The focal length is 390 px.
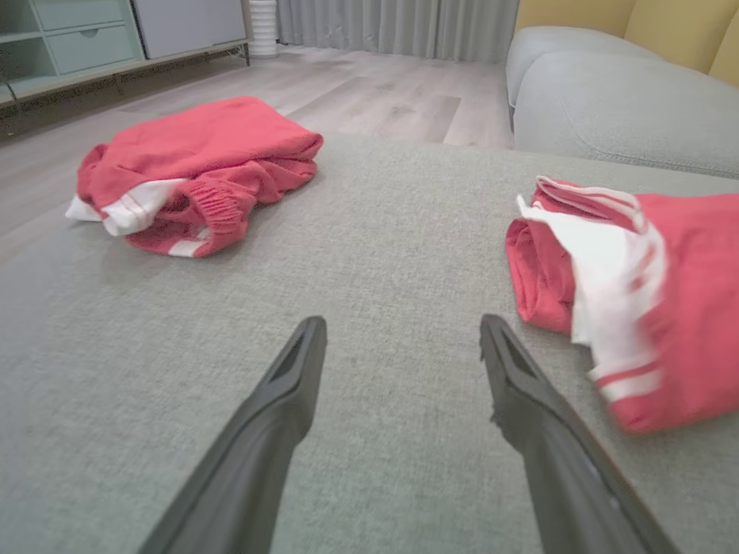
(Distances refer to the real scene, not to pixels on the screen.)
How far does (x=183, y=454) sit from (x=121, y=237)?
0.561 ft

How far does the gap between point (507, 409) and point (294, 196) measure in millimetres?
243

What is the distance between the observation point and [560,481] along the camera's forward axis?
62 millimetres

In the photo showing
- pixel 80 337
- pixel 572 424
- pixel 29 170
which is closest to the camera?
pixel 572 424

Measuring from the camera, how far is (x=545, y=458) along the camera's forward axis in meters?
0.069

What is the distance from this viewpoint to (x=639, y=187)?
304mm

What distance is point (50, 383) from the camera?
0.564 ft

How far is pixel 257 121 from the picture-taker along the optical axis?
306 mm

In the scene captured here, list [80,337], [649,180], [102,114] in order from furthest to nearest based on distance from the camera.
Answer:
[102,114]
[649,180]
[80,337]

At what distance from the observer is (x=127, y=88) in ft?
6.934

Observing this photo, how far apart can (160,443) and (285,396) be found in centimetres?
10.0

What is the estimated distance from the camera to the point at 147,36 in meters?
1.864

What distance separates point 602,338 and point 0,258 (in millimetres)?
1167

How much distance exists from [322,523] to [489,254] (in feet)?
0.539

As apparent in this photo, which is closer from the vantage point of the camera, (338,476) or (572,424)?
(572,424)

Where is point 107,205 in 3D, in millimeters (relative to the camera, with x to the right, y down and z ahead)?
(-140, -38, 218)

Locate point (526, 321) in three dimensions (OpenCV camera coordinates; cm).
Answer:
(7.6, 2.1, 18.0)

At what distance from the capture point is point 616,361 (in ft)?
0.456

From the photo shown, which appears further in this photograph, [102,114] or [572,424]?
[102,114]

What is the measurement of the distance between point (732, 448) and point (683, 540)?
0.154 feet

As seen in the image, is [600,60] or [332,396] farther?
[600,60]

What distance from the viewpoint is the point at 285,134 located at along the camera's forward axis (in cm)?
29.8

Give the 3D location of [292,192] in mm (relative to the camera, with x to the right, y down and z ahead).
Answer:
(-57, -63, 300)
